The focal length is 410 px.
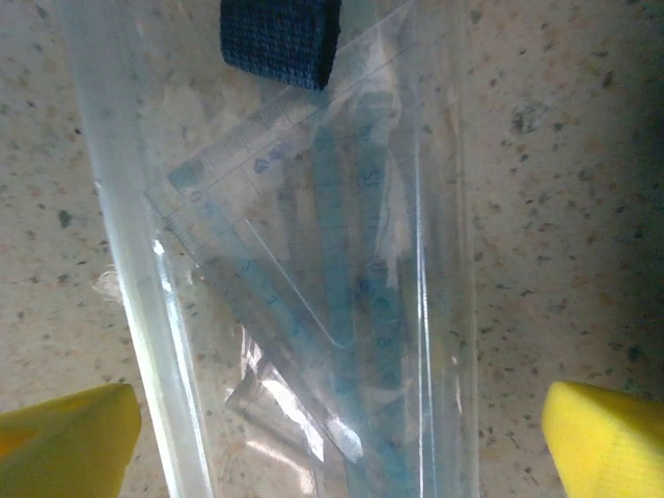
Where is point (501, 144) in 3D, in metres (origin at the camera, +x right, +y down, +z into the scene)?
(0.041, -0.026, 0.098)

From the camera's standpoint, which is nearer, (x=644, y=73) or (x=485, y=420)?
(x=644, y=73)

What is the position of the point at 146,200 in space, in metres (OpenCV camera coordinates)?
(-0.046, -0.013, 0.100)

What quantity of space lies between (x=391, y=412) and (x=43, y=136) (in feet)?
0.376

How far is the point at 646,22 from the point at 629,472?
0.095 metres

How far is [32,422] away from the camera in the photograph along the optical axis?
0.072 m

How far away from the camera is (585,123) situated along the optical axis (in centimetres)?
9.7

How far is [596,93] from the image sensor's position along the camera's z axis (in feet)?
0.313

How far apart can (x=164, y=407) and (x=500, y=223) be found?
0.341ft

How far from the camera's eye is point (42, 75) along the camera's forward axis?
0.306 ft

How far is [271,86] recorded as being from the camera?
9.4cm

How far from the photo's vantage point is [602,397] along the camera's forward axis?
0.079m

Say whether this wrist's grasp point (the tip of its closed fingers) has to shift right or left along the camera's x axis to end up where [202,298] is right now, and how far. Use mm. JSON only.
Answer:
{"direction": "left", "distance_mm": 36}

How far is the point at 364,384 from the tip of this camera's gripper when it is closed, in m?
0.021

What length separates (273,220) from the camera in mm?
102

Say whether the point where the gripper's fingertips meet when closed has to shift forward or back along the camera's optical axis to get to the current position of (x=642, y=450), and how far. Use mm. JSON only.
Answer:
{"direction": "back", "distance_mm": 29}

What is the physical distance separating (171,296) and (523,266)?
92mm

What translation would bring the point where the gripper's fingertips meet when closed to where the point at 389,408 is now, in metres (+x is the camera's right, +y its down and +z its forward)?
(0.014, 0.009, 0.022)

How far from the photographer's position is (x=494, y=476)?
120 mm

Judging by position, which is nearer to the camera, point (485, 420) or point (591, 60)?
point (591, 60)

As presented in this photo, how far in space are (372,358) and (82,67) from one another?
0.101 metres

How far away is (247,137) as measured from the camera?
0.318ft

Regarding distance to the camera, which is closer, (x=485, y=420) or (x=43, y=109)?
(x=43, y=109)

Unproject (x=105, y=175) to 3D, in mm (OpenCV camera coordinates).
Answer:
(-56, -19, 99)

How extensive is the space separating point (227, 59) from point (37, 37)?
46mm
